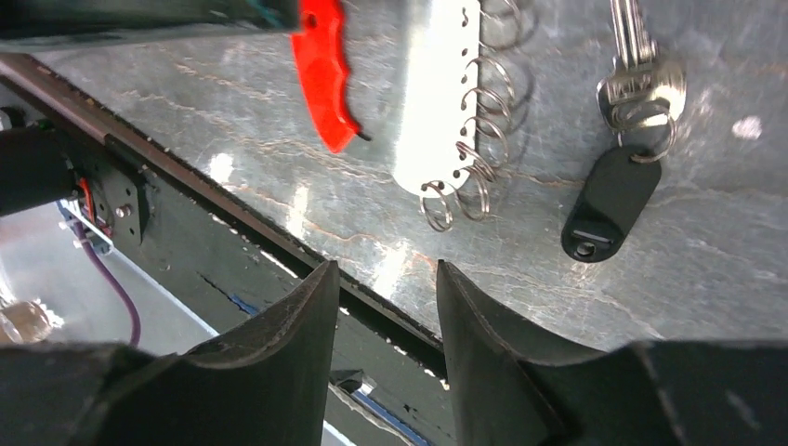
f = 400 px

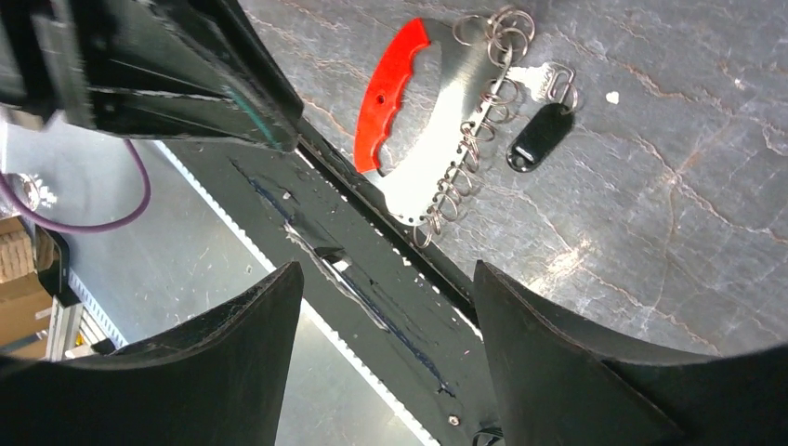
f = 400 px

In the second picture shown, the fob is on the right.
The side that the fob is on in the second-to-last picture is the right.
